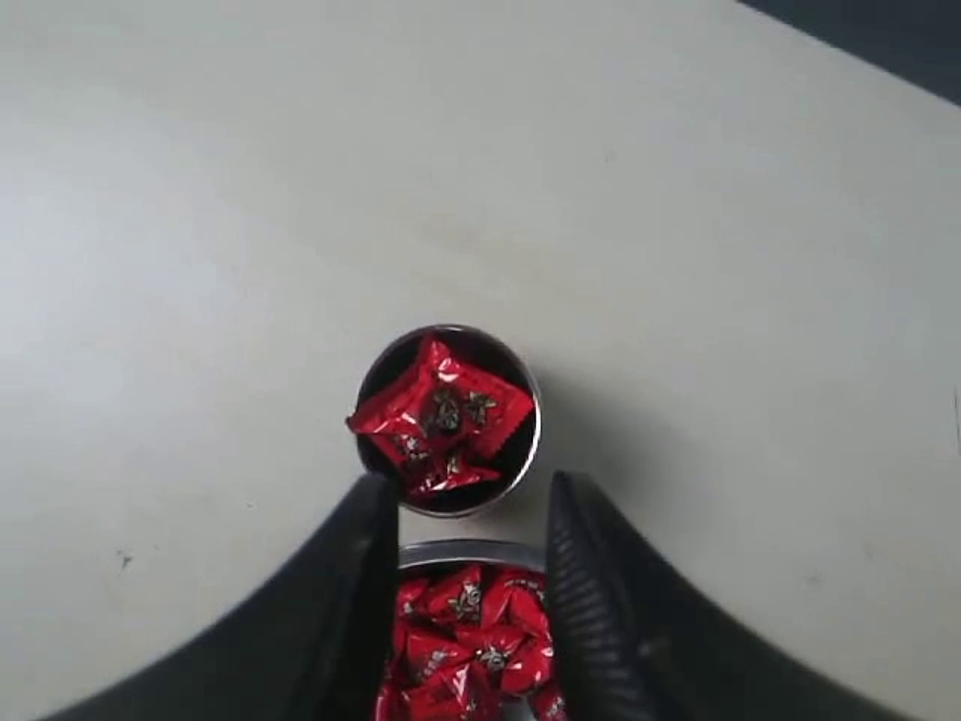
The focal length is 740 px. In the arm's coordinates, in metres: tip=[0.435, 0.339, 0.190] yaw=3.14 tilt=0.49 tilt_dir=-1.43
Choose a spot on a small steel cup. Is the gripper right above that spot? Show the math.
Small steel cup: pixel (475, 346)
Where the gripper would land: (498, 471)
Gap right in the image ≈ -0.009 m
Gap up in the image ≈ 0.043 m
Image right, in the arm's axes = (cos(yaw), sin(yaw)) = (cos(3.14), sin(3.14)) = (-1.000, 0.002)
Image up, in the arm's axes = (-sin(yaw), cos(yaw)) = (-0.002, -1.000)
Move = gap right * image right + gap up * image up = -0.009 * (-1.000, 0.002) + 0.043 * (-0.002, -1.000) = (0.009, -0.043) m
Target = tip + move = (0.435, 0.339) + (0.009, -0.043) = (0.444, 0.296) m
Length of the move = sqrt(0.009^2 + (-0.043)^2) = 0.044 m
Lined up (within 0.02 m)? 0.044 >= 0.02, so no
